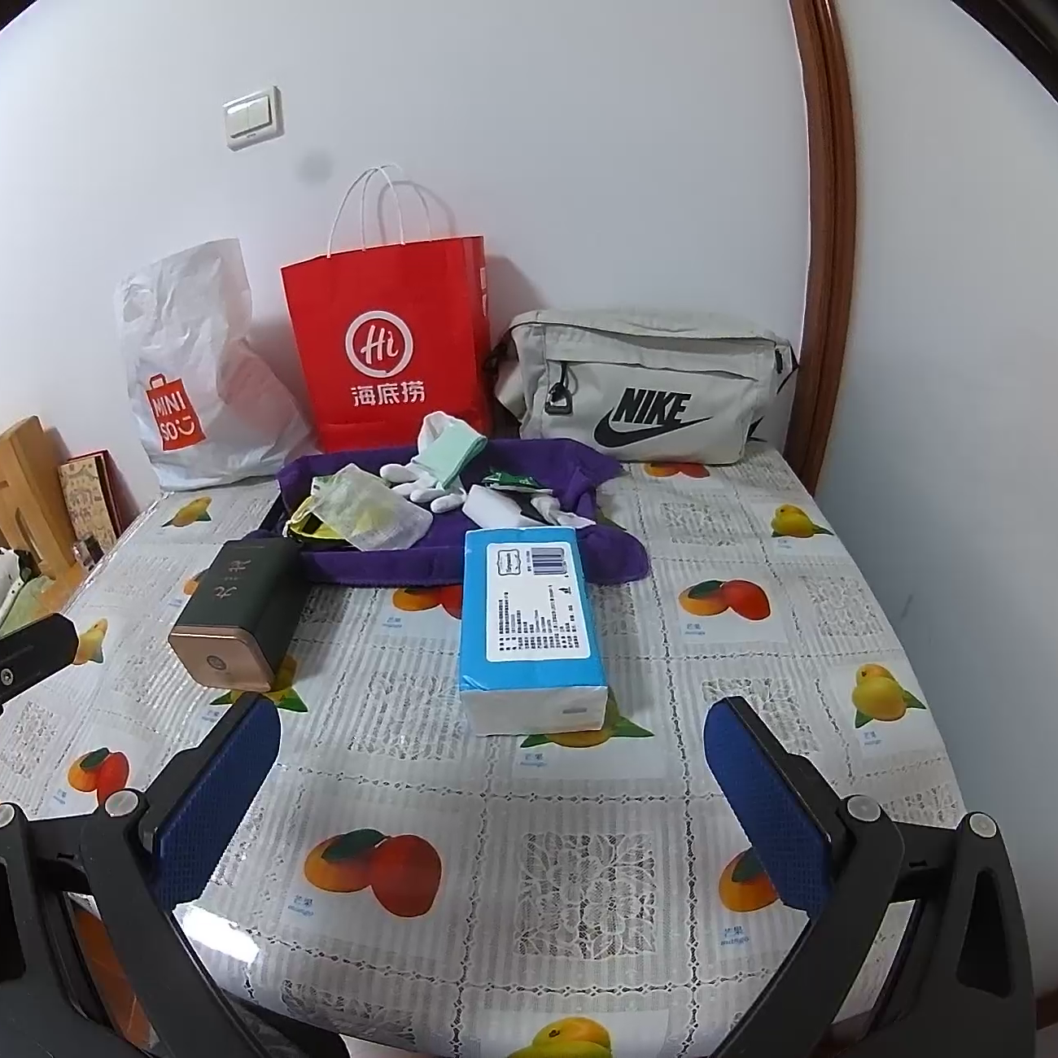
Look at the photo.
Which is narrower in reality: the blue box @ (530, 652) or the grey Nike bag @ (629, 383)?
=> the blue box
The grey Nike bag @ (629, 383) remains still. In the picture, must the blue box @ (530, 652) travel down or up to get to it?
=> up
What is the depth of the grey Nike bag @ (629, 383) relative to the blue box @ (530, 652), as seen from the camera: closer or farther?
=> farther
